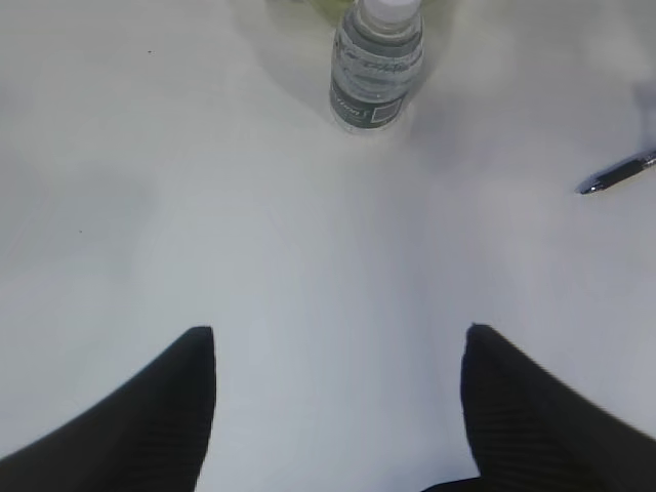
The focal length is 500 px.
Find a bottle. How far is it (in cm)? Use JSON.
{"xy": [379, 43], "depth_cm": 29.4}
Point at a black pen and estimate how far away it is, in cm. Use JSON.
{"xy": [639, 163], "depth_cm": 42.4}
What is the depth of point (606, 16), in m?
0.448
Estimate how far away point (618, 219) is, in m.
0.424
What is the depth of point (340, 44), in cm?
31.9
